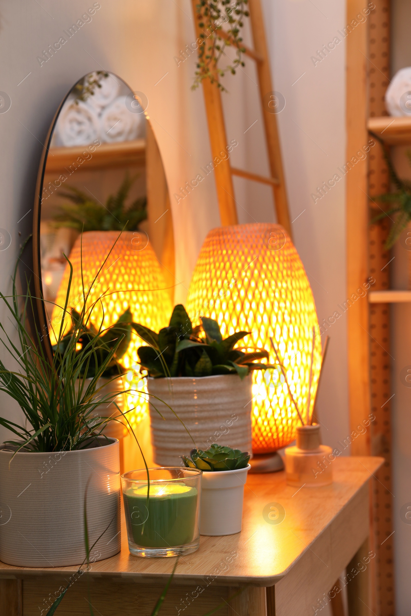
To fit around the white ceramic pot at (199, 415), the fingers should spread twelve centimetres.
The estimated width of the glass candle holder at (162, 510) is seven centimetres.
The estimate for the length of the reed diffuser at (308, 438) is twenty centimetres.
